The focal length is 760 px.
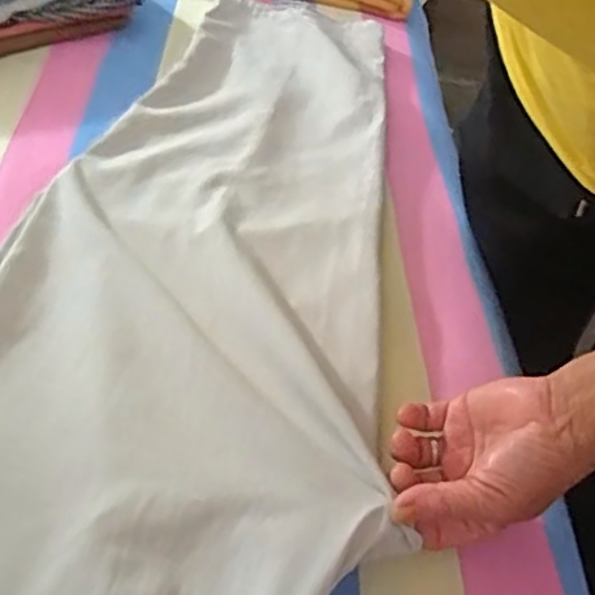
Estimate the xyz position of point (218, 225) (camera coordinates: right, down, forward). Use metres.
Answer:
(-0.058, -0.052, 0.565)

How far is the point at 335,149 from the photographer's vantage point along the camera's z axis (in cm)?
69.4

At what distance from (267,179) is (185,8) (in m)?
0.365

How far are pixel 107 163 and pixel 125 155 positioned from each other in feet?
0.068

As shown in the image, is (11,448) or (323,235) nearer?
(11,448)

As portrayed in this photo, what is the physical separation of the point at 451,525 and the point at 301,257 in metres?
0.238

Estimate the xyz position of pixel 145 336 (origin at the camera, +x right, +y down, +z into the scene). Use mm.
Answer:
(-96, 25, 489)

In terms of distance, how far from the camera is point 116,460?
42.3cm

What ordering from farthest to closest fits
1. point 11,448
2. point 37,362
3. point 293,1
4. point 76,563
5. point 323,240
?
1. point 293,1
2. point 323,240
3. point 37,362
4. point 11,448
5. point 76,563

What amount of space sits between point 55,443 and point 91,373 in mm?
53

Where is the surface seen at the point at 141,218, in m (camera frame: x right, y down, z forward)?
(-0.118, -0.060, 0.588)

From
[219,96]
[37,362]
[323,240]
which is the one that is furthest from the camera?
[219,96]

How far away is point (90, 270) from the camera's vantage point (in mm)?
540

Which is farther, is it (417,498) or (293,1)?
(293,1)

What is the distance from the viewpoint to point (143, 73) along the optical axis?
77.8 cm

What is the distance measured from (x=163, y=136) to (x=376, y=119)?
19.5cm

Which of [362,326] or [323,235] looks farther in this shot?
[323,235]

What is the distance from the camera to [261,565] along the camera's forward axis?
37.0 cm

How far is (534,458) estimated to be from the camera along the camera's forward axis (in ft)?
1.218

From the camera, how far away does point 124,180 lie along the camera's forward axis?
0.632 metres

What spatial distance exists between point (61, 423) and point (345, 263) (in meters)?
0.226

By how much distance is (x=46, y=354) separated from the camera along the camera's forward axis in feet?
1.600

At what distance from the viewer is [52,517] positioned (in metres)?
0.399
